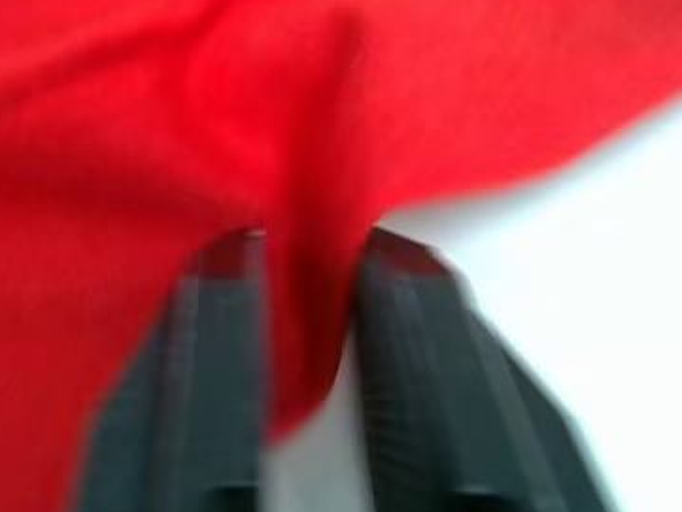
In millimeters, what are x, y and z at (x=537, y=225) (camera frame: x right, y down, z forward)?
(27, -4, 108)

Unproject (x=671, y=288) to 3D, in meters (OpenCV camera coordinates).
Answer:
(0.047, 0.004, 0.111)

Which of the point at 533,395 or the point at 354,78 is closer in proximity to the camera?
the point at 533,395

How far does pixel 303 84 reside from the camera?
0.358ft

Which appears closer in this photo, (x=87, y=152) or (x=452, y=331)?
(x=452, y=331)

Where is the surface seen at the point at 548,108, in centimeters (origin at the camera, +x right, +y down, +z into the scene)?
(3.1, -2.2, 11.4)

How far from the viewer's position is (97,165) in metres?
0.100

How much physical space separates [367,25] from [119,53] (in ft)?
0.126

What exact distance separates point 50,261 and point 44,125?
21mm

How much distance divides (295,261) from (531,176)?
38mm

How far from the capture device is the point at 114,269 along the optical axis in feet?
0.315

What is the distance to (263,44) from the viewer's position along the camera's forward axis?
0.114 m

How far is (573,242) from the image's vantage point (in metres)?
0.109

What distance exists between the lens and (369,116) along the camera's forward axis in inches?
4.04

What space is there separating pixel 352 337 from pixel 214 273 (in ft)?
0.057

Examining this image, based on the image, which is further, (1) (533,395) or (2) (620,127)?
(2) (620,127)

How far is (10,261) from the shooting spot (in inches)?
3.76

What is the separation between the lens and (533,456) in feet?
0.214

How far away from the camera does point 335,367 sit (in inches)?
3.48

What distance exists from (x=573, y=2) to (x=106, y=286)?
88 millimetres
